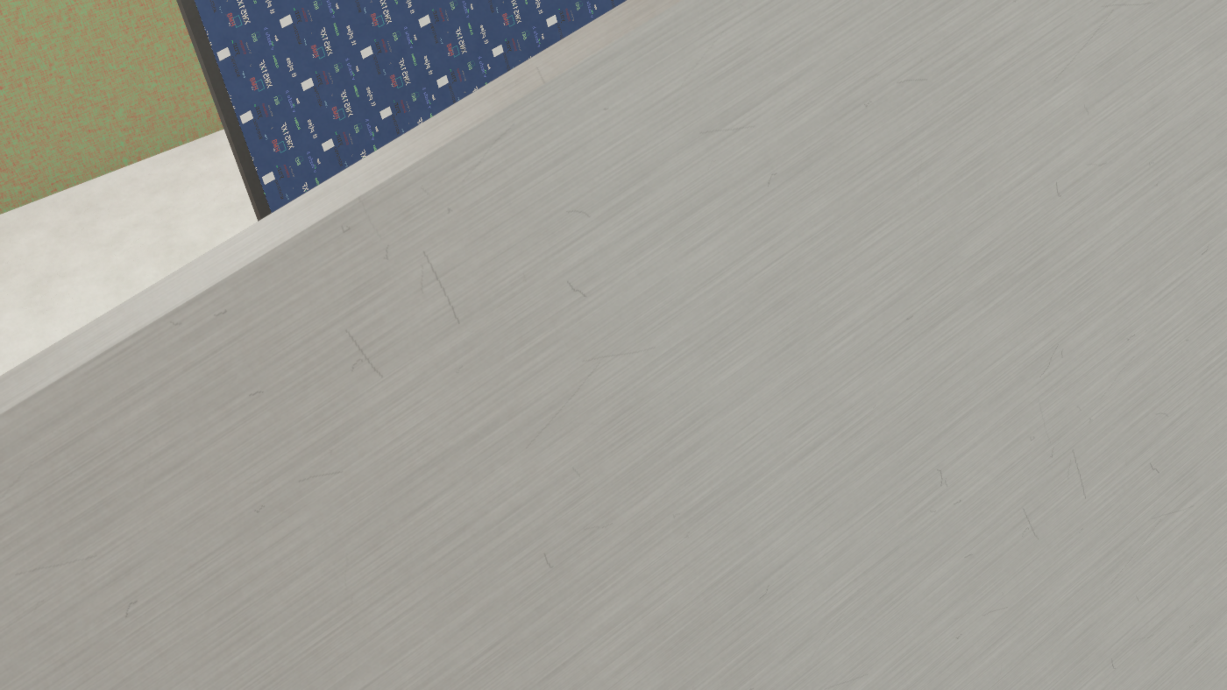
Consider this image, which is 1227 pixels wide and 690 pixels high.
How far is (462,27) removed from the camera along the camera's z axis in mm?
1641

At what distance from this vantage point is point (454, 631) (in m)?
0.878

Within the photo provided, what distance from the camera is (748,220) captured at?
904 mm

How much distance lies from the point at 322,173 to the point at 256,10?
5.46 inches

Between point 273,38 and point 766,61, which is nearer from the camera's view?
point 766,61

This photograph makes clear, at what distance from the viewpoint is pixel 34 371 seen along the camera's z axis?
2.393 feet

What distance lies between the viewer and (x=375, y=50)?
1.602 m

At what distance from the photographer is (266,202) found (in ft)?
5.235

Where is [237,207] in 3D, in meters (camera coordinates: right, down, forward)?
(-0.644, -0.237, 3.847)

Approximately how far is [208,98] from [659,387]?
325.9 cm

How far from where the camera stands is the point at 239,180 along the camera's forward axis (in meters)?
3.919

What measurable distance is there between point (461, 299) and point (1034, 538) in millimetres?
414

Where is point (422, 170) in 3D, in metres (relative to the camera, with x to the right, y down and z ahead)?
(-0.067, -0.061, 0.788)

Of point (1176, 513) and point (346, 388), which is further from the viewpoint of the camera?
point (1176, 513)

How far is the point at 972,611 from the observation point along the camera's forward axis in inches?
43.47

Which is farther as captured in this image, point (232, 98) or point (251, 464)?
point (232, 98)

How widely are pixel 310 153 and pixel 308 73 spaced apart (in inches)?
2.38

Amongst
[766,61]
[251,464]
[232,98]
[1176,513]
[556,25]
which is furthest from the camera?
[556,25]

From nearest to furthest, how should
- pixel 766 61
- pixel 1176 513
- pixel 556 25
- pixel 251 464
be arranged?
pixel 251 464 < pixel 766 61 < pixel 1176 513 < pixel 556 25

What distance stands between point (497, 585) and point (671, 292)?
0.135 metres

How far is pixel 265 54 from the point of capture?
1550 mm

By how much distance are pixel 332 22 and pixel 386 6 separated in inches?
1.73

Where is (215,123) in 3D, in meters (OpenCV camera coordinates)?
(-0.723, -0.403, 4.072)
